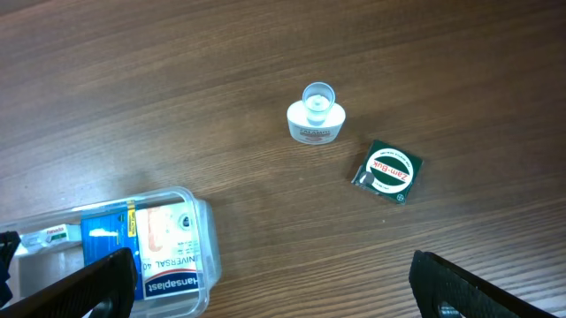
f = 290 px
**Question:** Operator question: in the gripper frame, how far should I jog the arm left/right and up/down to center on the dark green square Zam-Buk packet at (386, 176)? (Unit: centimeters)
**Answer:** Right 12.9 cm, down 9.7 cm.

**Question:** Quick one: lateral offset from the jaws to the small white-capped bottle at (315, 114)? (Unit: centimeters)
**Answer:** Right 3.3 cm.

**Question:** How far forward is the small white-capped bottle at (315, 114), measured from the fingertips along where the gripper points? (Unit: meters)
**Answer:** 0.206 m.

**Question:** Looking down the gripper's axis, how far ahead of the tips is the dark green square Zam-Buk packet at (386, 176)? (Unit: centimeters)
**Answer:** 24.4 cm.

